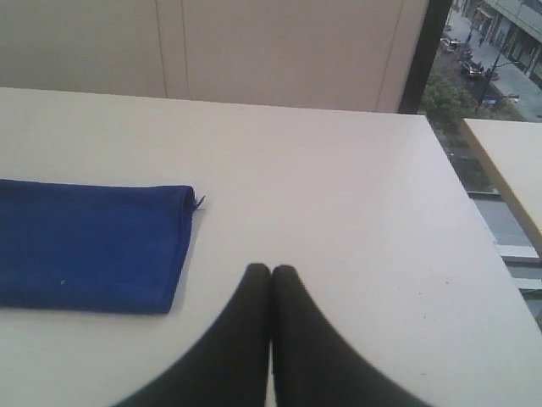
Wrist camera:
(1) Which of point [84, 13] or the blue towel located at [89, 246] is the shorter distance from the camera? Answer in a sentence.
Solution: Between point [84, 13] and the blue towel located at [89, 246], the one closer to the camera is the blue towel located at [89, 246].
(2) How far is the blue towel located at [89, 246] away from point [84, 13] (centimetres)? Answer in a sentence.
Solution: A string stretched from the blue towel located at [89, 246] to point [84, 13] would measure 49.7 cm.
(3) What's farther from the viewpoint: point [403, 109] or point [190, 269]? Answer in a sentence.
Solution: Depth comparison of point [403, 109] and point [190, 269]: the farther is point [403, 109].
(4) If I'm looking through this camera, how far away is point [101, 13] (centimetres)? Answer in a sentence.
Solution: The distance between the camera and point [101, 13] comes out to 74.8 cm.
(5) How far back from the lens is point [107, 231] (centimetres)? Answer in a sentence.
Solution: Point [107, 231] sits 46.3 cm from the camera.
